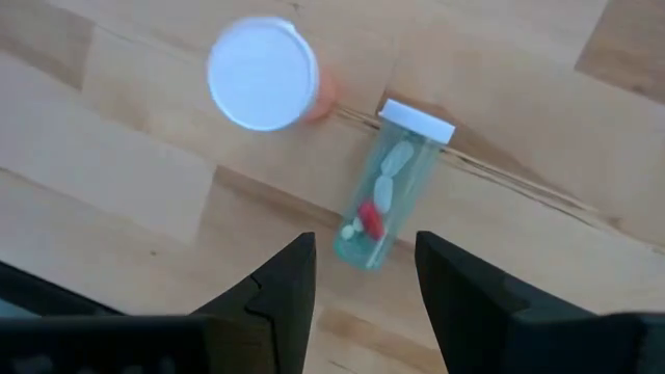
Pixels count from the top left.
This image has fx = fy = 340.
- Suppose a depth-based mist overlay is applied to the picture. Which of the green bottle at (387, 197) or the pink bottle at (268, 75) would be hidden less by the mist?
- The pink bottle.
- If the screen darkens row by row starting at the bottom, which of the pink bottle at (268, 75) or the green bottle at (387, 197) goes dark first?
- The green bottle.
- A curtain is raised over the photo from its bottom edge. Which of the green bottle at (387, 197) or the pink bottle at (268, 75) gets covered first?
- The green bottle.
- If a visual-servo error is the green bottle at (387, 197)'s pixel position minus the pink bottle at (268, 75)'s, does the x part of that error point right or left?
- Right.
